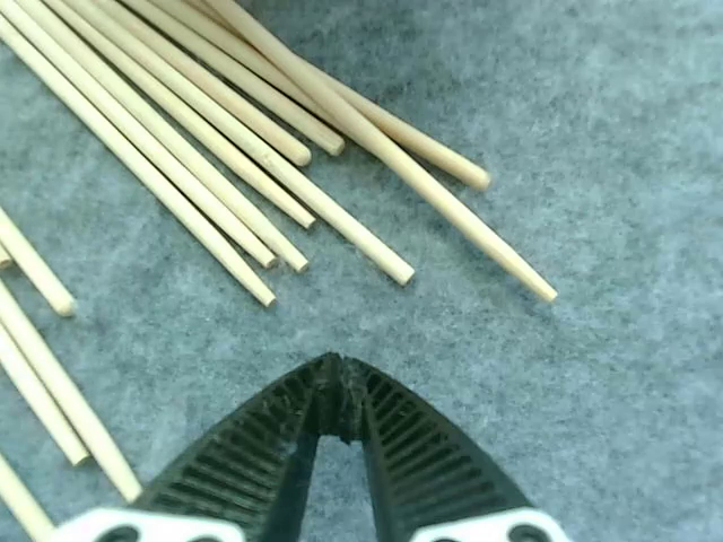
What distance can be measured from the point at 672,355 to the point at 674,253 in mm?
27

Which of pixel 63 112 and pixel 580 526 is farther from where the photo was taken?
pixel 63 112

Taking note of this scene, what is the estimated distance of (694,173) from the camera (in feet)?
0.47

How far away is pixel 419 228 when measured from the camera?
14.5 centimetres

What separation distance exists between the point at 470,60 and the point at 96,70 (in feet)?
0.38

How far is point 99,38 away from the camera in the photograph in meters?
0.16

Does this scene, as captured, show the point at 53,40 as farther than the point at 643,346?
Yes

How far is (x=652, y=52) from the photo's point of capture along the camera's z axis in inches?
5.83

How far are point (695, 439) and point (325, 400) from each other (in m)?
0.10

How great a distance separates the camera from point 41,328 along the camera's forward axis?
14.8 centimetres

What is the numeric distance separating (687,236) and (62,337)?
0.18 m

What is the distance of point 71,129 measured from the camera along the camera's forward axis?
158 mm

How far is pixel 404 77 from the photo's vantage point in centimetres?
15.2

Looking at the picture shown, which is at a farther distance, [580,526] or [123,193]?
[123,193]

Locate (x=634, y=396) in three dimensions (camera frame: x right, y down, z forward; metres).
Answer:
(0.068, 0.033, 0.133)

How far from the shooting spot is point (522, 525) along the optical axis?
0.07 m

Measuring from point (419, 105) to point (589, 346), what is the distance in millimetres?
83

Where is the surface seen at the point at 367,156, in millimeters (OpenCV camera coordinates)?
(-2, -34, 149)

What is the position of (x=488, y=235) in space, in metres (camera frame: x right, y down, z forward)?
(0.031, -0.010, 0.137)

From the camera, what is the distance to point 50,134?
15.8cm

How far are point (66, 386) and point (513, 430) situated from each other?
122 millimetres
